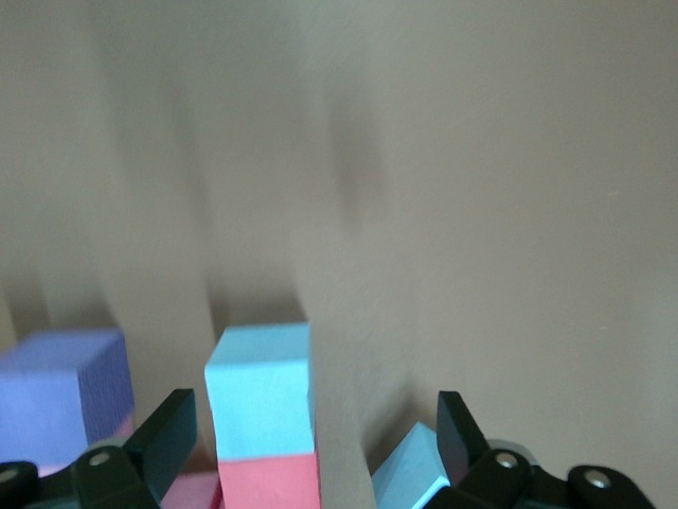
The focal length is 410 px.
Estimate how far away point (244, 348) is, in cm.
24.2
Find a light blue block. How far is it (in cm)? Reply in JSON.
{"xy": [257, 370], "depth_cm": 21.6}
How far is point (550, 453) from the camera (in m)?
0.326
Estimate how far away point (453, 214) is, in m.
0.282
